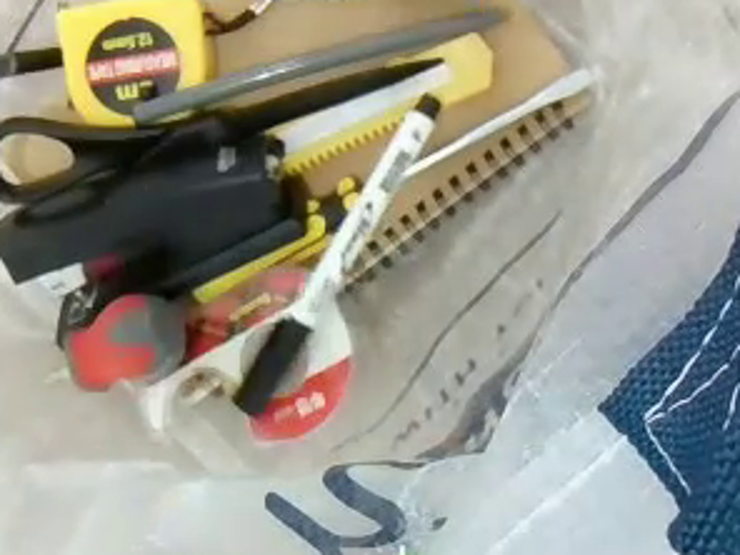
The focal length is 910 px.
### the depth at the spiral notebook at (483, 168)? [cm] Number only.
32.9

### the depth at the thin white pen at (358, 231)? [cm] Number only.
32.8

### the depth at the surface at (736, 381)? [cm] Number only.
8.9

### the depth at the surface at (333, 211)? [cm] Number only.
33.1

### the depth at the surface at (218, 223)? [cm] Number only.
32.1

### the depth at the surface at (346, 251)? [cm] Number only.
32.9

